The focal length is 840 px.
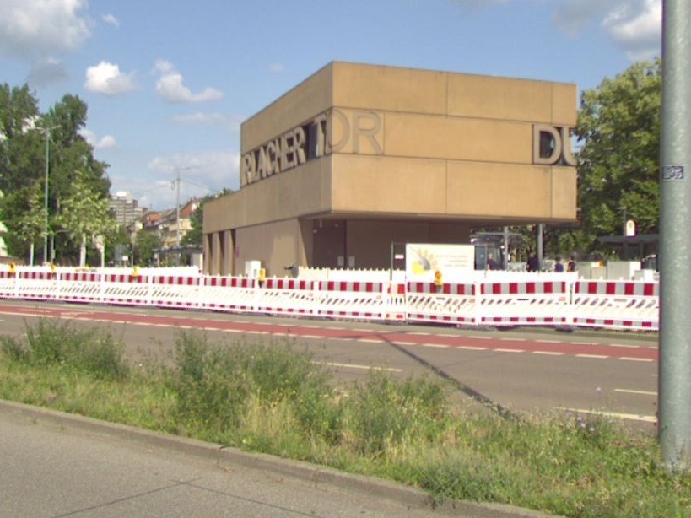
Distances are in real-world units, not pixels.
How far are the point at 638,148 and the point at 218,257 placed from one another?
5005cm

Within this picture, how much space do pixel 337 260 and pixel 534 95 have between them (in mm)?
8845

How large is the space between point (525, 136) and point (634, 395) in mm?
20189

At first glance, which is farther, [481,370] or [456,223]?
[456,223]

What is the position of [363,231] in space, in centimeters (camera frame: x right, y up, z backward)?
(65, 97, -3059)

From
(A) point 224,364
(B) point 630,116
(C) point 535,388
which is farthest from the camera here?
(B) point 630,116

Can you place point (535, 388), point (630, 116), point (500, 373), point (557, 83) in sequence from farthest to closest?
point (630, 116)
point (557, 83)
point (500, 373)
point (535, 388)

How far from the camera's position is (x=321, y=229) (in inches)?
1144

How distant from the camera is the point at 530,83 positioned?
2904 centimetres

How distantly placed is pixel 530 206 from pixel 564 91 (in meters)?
4.15

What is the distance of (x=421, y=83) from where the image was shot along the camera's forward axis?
2757 cm

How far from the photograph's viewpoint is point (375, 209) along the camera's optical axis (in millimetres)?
26913

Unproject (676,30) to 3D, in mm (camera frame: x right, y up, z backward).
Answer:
(2026, 1363, -5208)

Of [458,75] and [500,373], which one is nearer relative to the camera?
[500,373]

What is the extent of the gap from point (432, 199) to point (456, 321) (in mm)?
8590

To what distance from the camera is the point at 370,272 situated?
28222 mm

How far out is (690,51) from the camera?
5217mm

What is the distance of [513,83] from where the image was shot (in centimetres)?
2876

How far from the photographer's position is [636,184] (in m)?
76.4

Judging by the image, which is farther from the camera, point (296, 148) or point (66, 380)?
point (296, 148)

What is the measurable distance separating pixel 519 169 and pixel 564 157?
186 cm

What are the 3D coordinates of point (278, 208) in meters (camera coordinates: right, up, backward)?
(-2.60, 1.89, -32.37)

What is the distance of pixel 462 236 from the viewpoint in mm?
32570
